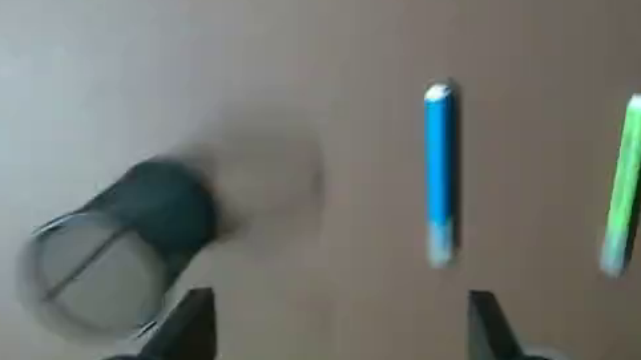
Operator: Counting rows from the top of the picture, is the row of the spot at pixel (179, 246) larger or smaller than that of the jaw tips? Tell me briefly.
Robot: The row number is smaller for the spot at pixel (179, 246).
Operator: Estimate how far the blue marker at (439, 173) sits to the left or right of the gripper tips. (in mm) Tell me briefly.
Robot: 56 mm to the right, more or less.
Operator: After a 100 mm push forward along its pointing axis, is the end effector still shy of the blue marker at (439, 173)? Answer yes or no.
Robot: Yes.
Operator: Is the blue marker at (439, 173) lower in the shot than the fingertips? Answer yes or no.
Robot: No.
